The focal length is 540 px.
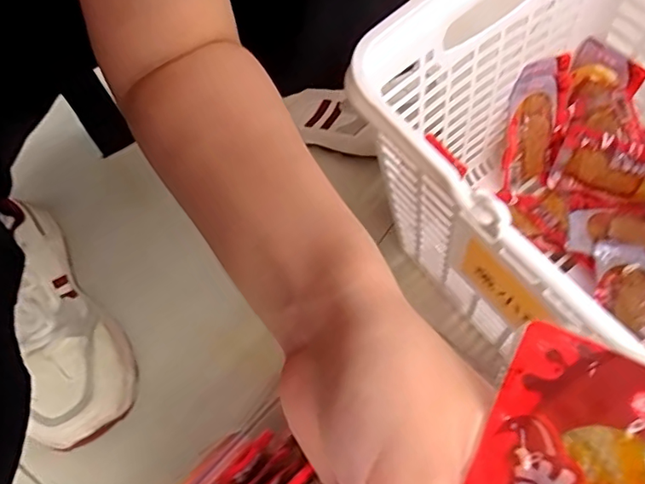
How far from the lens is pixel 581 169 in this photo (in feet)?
1.68

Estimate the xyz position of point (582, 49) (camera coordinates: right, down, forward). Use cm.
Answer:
(24.4, -18.0, 48.9)

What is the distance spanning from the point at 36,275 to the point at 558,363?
1.390 ft

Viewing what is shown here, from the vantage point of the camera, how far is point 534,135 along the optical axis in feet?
1.69

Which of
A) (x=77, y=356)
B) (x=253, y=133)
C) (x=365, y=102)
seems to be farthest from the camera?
(x=77, y=356)

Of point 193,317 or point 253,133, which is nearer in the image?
point 253,133

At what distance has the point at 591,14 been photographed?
46.1cm

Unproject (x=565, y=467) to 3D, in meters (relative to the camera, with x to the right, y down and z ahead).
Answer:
(0.062, 0.057, 0.133)

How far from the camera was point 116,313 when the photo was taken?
523 millimetres

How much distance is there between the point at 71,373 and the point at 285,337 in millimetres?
318

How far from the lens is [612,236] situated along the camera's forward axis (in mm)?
483

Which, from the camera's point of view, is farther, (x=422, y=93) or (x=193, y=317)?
(x=193, y=317)

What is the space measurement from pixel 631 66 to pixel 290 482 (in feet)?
1.48

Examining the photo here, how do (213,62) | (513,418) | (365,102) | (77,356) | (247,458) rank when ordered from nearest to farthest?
(513,418)
(213,62)
(365,102)
(247,458)
(77,356)

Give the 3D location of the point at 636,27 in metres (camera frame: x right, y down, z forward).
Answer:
(0.272, -0.186, 0.448)

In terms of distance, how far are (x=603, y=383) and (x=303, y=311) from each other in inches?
3.63

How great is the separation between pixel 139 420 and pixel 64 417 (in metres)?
0.08

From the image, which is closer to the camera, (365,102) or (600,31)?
(365,102)

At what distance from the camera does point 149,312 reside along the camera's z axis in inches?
20.94

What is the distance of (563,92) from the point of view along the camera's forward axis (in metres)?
0.50

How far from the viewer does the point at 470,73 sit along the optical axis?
43.0 cm

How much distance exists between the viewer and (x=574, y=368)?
0.454ft

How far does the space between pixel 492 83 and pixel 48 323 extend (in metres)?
0.41
